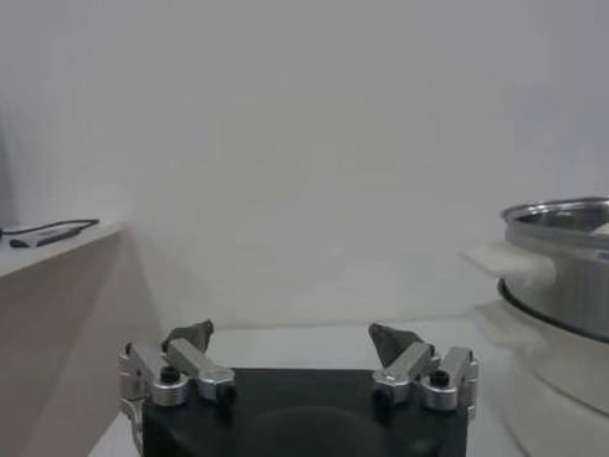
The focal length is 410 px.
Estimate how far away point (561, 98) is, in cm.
63.4
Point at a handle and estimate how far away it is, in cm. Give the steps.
Pixel: (508, 262)
Edges: (473, 249), (555, 280)
Span in the image = √((555 − 473)² + (280 − 249)²) = 88 px
Actual span ≈ 7.1 cm
Depth = focal length × actual span / span in the image = 410 × 7.1 / 88 = 33.1 cm
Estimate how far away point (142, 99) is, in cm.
69.3
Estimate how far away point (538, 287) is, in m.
0.324
